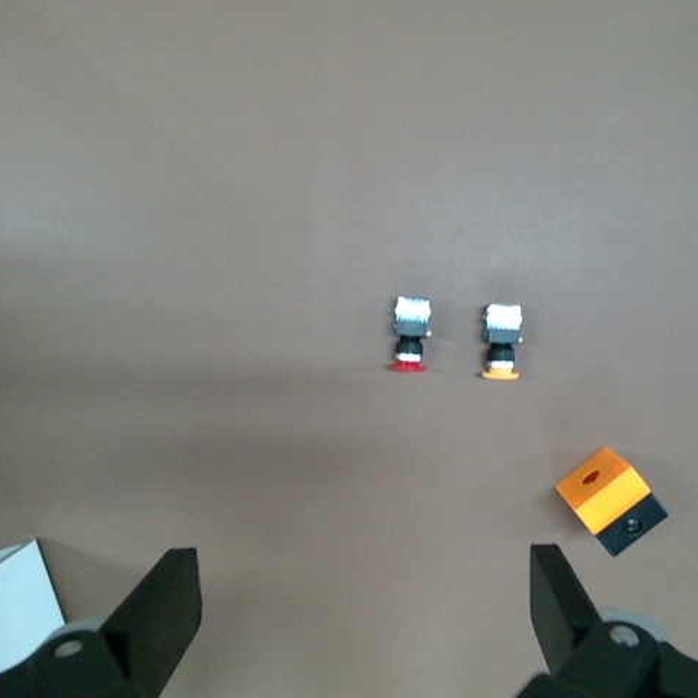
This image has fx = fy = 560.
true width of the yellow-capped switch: 7.1 cm
